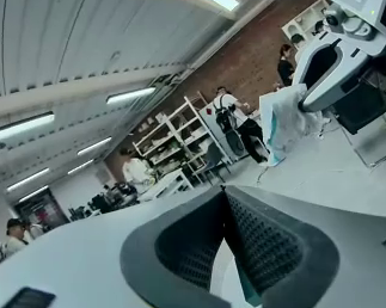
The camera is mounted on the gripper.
Q: Let me check the distance from the spot at (178, 148) to the spot at (222, 47). Use m. Reply in plain English.
A: In the real scene, the spot at (178, 148) and the spot at (222, 47) are separated by 3.02 m, point to point.
Q: Pick the farther one: the spot at (93, 140) or the spot at (251, 50). Reply in plain English.
A: Checking the spot at (93, 140) against the spot at (251, 50), the farther from the camera turns out to be the spot at (93, 140).
Q: Tell me which of the spot at (305, 129) and the spot at (188, 109) is more distant from the lens. Reply in plain English.
A: Checking the spot at (305, 129) against the spot at (188, 109), the farther from the camera turns out to be the spot at (188, 109).
Q: depth from camera for the spot at (134, 107)
Use m. Reply in plain English.
A: The spot at (134, 107) lies at roughly 5.09 m from the camera.
Q: Guess how far the spot at (222, 47) is from the lens. Use m. Reply in plain English.
A: Measured from the camera, the spot at (222, 47) is 3.77 m away.
Q: Distance between the spot at (251, 50) and the spot at (305, 129) please
Use m. Reply in plain English.
A: A straight line from the spot at (251, 50) to the spot at (305, 129) would be 4.19 m long.
